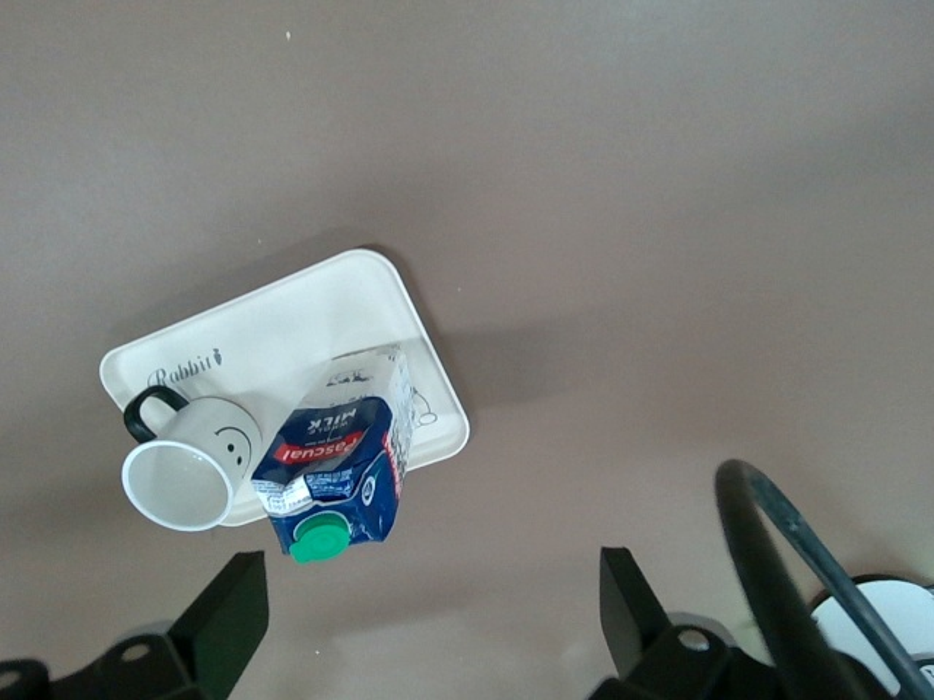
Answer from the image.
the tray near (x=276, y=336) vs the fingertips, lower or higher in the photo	higher
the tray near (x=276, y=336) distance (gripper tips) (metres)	0.39
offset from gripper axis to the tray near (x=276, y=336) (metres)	0.16 left, then 0.03 up
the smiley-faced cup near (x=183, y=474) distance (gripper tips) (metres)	0.45
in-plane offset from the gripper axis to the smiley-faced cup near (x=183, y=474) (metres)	0.26 left, then 0.10 down
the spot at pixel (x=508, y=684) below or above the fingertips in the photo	below
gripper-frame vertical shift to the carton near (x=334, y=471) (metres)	0.03 down
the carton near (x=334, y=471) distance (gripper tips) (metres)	0.18
